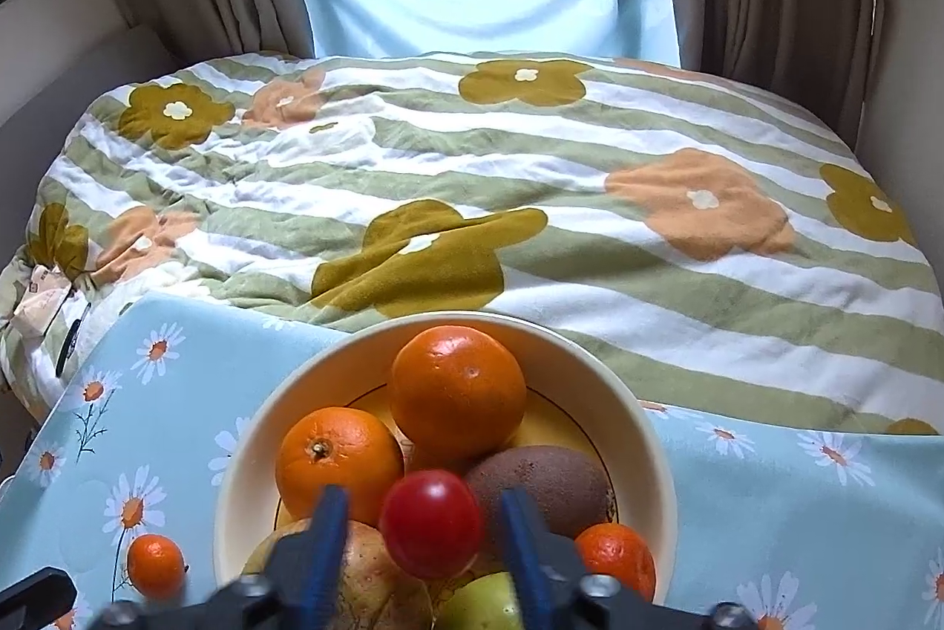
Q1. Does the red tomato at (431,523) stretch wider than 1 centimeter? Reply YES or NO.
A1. YES

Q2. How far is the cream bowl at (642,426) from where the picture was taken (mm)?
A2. About 174 millimeters from the camera.

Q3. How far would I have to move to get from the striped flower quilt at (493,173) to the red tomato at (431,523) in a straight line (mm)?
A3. My estimate is 634 millimeters.

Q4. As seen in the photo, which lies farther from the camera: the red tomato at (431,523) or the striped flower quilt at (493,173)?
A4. The striped flower quilt lies farther out.

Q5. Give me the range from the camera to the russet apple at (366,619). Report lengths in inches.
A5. About 5.0 inches from the camera.

